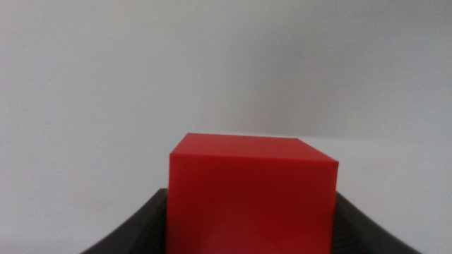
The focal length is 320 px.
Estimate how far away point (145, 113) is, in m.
0.19
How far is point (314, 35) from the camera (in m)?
0.19
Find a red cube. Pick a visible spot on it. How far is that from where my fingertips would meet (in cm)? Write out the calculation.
Where the fingertips would meet: pixel (241, 214), depth: about 11.9 cm
Red cube: pixel (251, 189), depth: about 9.5 cm
Forward = object depth - fingertip depth = 9.5 - 11.9 = -2.4 cm
Right of the fingertips: about 0.2 cm
Down from the fingertips: about -1.4 cm
Total distance = sqrt(forward^2 + right^2 + down^2) = sqrt((-2.4)^2 + 0.2^2 + (-1.4)^2) = 2.8 cm
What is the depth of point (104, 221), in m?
0.19
